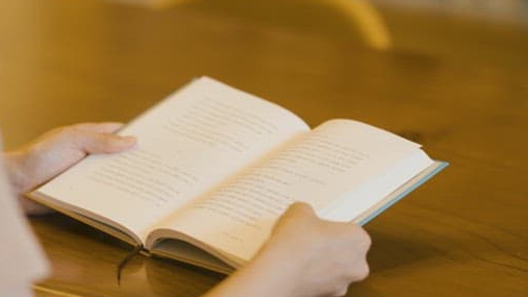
**What distance separates pixel (403,234) from the camera? A rough figure will do.**
It's 1.3 m away.

**Checking: how far is the open book at (232,174) from my camera right now? A rough figure will do.**
1.4 m from the camera.

**Estimate the distance between the camera and the book page at (175,154). A rough figure will do.**
About 1.4 m.

**pixel (83,269) further than 0.79 m from cam
Return a boolean.**
true

**Find the depth of pixel (503,237). A rough figure will do.**
Approximately 1.3 m.

**Estimate how far from the lens pixel (297,148) is. A rough figure will do.**
1.3 m, roughly.

